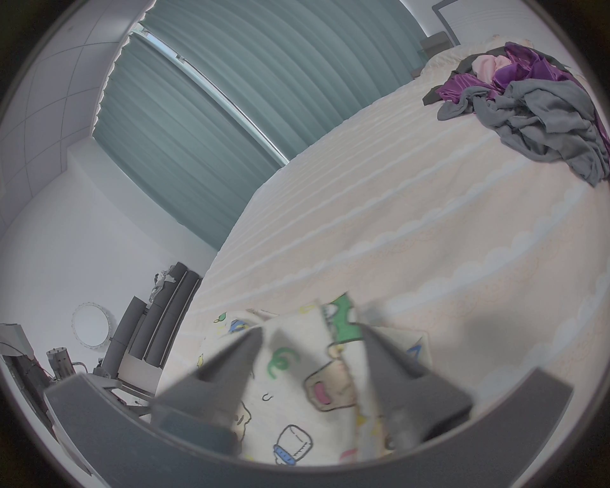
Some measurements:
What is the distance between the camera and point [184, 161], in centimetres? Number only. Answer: 138.0
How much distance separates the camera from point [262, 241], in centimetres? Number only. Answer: 41.1
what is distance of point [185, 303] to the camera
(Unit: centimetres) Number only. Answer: 151.7
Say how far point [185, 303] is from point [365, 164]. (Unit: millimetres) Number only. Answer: 2064
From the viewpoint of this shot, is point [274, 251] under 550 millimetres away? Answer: yes
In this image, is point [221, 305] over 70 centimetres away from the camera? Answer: no
